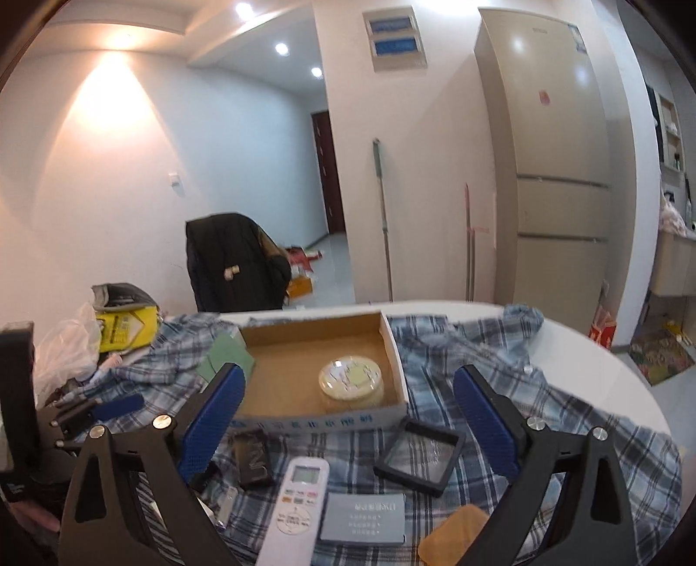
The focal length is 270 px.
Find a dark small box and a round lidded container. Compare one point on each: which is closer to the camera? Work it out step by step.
Dark small box: at (255, 457), depth ~ 21.8 cm
Round lidded container: at (351, 381), depth ~ 27.0 cm
Comparison: 21.8 < 27.0
Closer to the camera: dark small box
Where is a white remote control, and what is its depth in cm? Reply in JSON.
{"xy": [296, 505], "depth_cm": 16.6}
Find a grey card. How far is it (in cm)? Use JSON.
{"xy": [363, 518], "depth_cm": 15.2}
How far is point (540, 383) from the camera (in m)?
0.227
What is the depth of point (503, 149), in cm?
97.6
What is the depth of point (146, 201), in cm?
143.0
